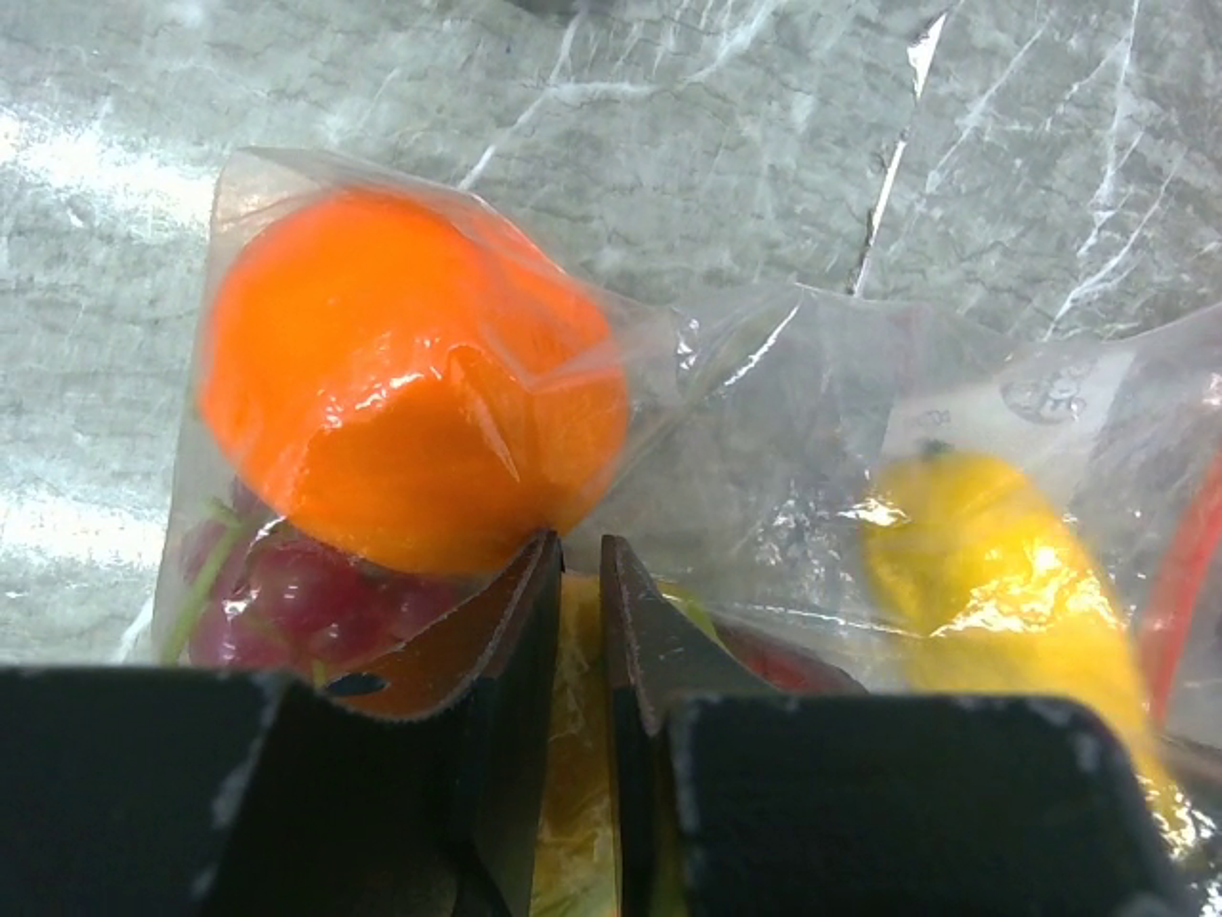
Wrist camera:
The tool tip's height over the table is 63 millimeters.
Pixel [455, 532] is 67 millimeters above the table.
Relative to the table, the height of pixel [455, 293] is 65 millimeters.
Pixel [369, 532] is 66 millimeters above the table.
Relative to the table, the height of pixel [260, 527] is 50 millimeters.
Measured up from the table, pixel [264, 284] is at 54 millimeters.
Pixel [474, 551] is 65 millimeters above the table.
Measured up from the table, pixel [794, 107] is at 0 millimeters.
